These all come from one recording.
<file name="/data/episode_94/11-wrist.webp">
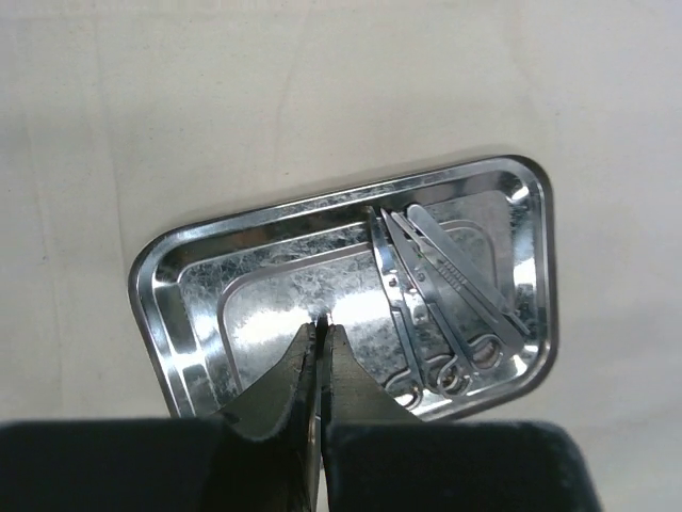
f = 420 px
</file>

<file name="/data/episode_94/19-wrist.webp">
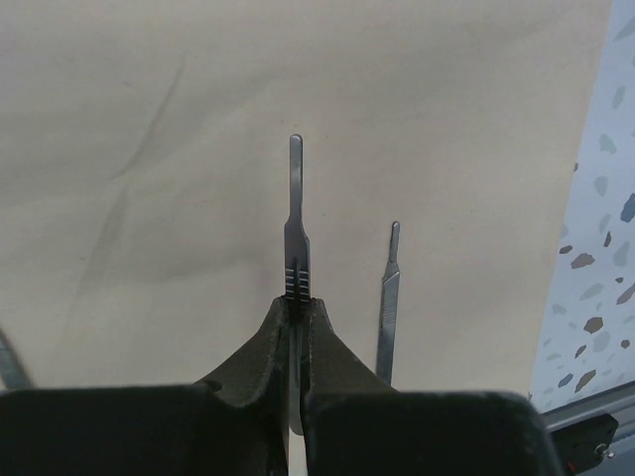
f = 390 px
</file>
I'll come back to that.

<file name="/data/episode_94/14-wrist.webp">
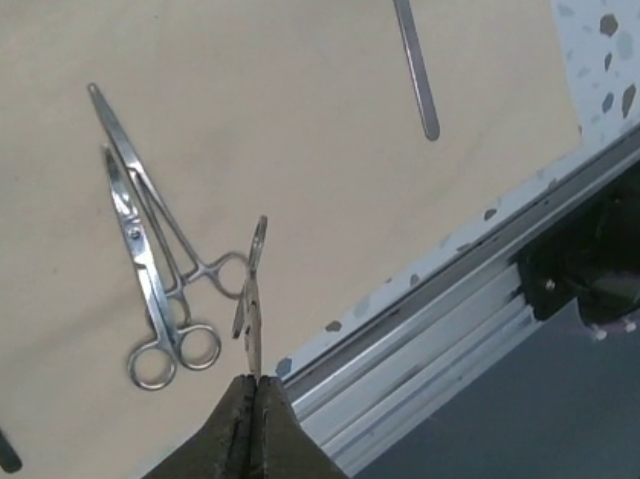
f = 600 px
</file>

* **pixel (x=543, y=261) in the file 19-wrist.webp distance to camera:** 24.9 cm
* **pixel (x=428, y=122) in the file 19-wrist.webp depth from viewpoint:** 18.2 cm
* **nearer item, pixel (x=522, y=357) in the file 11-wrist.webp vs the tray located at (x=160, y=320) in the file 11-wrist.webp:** the tray located at (x=160, y=320) in the file 11-wrist.webp
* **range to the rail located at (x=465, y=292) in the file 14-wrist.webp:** 45.2 cm
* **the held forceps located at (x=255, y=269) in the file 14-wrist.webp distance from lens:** 35.0 cm
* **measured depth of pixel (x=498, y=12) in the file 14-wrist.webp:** 40.6 cm
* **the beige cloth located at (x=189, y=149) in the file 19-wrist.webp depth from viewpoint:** 15.5 cm
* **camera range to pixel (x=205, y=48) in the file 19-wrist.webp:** 14.2 cm
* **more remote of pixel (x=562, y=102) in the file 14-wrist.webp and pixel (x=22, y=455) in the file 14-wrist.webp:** pixel (x=562, y=102) in the file 14-wrist.webp
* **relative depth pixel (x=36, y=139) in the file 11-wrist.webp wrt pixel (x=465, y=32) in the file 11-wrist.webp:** -3.8 cm
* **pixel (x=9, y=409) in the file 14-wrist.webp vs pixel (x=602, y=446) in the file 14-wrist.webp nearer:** pixel (x=9, y=409) in the file 14-wrist.webp
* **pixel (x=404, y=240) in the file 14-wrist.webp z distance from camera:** 40.7 cm
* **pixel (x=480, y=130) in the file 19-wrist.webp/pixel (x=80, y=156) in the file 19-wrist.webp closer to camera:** pixel (x=80, y=156) in the file 19-wrist.webp
